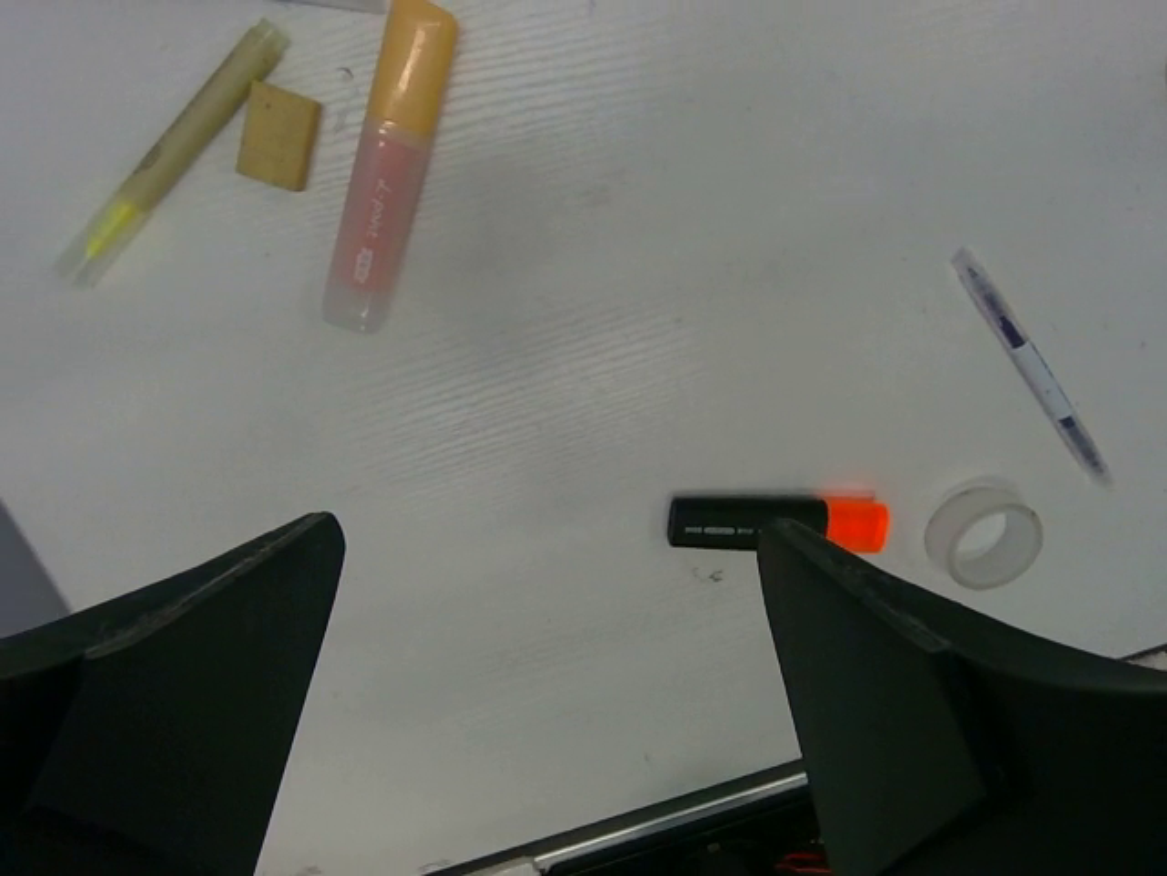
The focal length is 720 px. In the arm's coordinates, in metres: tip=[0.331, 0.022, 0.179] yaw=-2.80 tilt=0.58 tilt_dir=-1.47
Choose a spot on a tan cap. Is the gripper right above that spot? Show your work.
Tan cap: pixel (414, 59)
Where the gripper would land: (503, 367)
Error right in the picture ≈ -0.029 m
Error up in the picture ≈ 0.112 m
Picture right, in the arm's axes = (cos(yaw), sin(yaw)) = (cos(-2.80), sin(-2.80)) = (-0.942, -0.335)
Picture up, in the arm's axes = (-sin(yaw), cos(yaw)) = (0.335, -0.942)
Move = error right * picture right + error up * picture up = -0.029 * (-0.942, -0.335) + 0.112 * (0.335, -0.942) = (0.065, -0.096) m
Target = tip + move = (0.331, 0.022) + (0.065, -0.096) = (0.396, -0.074) m
Length of the move = sqrt(0.065^2 + (-0.096)^2) = 0.116 m
Lined up (within 0.02 m)? 0.116 >= 0.02, so no
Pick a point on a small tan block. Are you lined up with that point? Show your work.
Small tan block: pixel (281, 123)
Where the gripper would land: (503, 367)
Error right in the picture ≈ -0.077 m
Error up in the picture ≈ 0.092 m
Picture right, in the arm's axes = (cos(yaw), sin(yaw)) = (cos(-2.80), sin(-2.80)) = (-0.942, -0.335)
Picture up, in the arm's axes = (-sin(yaw), cos(yaw)) = (0.335, -0.942)
Move = error right * picture right + error up * picture up = -0.077 * (-0.942, -0.335) + 0.092 * (0.335, -0.942) = (0.103, -0.061) m
Target = tip + move = (0.331, 0.022) + (0.103, -0.061) = (0.434, -0.039) m
Length of the move = sqrt(0.103^2 + (-0.061)^2) = 0.120 m
Lined up (within 0.02 m)? 0.120 >= 0.02, so no
